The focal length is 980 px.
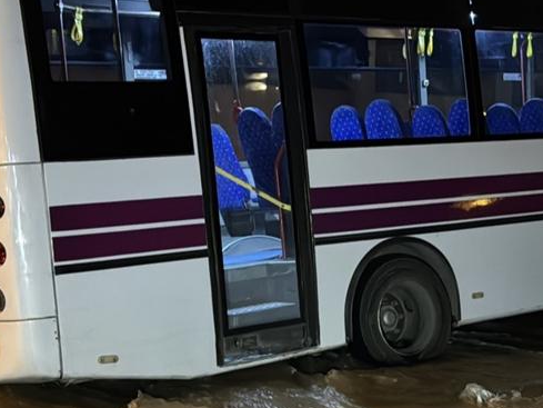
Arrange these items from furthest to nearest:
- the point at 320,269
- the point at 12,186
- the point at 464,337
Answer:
the point at 464,337 > the point at 320,269 > the point at 12,186

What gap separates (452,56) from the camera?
8.42m

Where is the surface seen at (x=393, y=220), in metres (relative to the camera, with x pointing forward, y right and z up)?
(7.95, 1.00, -0.14)

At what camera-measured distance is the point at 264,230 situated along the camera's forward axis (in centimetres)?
739

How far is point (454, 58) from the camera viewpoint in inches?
332

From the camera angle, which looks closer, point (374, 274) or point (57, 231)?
point (57, 231)

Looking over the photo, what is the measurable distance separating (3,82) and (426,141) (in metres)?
3.45

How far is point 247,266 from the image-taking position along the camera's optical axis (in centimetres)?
728

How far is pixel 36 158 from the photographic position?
6.40 m

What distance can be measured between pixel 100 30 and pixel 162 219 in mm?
1315

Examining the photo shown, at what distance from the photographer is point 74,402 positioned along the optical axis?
732cm

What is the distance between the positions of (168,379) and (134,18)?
2659 millimetres

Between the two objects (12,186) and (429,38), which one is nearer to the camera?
(12,186)

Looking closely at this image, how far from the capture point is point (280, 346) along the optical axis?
24.1ft

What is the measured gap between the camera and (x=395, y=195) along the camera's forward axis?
26.1 ft

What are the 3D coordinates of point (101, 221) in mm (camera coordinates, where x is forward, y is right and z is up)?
(6613, -1088, -120)

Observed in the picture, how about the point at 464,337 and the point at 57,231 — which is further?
the point at 464,337

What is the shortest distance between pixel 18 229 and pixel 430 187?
11.1 ft

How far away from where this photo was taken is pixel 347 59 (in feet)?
26.0

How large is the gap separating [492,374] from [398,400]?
124 centimetres

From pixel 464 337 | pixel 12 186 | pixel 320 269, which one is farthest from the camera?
pixel 464 337

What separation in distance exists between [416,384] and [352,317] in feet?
2.42

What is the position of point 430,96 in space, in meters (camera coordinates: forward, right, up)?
(8.31, 1.36, 0.93)
